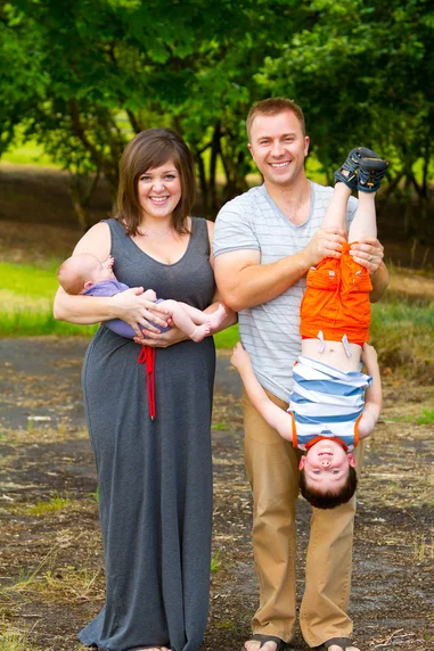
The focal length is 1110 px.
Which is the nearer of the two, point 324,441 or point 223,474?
point 324,441

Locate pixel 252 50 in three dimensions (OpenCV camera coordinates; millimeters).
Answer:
(718, -5596, 22626)

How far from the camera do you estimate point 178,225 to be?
431 cm

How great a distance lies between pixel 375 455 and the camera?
829 centimetres

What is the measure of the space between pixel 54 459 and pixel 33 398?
250 centimetres

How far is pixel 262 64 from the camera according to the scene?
23.0 metres

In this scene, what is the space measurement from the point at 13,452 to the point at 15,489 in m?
1.15

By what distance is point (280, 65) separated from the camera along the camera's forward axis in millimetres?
17548

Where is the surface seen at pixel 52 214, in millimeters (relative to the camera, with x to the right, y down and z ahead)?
(-5558, -3763, 37679)

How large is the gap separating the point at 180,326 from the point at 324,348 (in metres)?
0.53

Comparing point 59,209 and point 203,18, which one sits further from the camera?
point 59,209

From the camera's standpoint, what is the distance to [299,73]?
693 inches

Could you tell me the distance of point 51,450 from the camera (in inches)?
332

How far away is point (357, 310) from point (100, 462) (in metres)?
1.15

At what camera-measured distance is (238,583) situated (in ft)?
17.7

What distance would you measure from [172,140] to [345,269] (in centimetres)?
84

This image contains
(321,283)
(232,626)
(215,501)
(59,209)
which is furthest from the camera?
(59,209)

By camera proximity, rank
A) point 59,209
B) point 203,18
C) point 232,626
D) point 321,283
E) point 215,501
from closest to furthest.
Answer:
1. point 321,283
2. point 232,626
3. point 215,501
4. point 203,18
5. point 59,209

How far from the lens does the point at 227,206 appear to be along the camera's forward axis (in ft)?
13.8

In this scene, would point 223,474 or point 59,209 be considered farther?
point 59,209

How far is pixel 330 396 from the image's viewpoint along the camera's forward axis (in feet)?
13.1

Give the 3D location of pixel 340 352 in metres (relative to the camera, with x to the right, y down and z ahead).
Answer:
(0.45, 0.10, 4.04)

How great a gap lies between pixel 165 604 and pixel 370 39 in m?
13.3
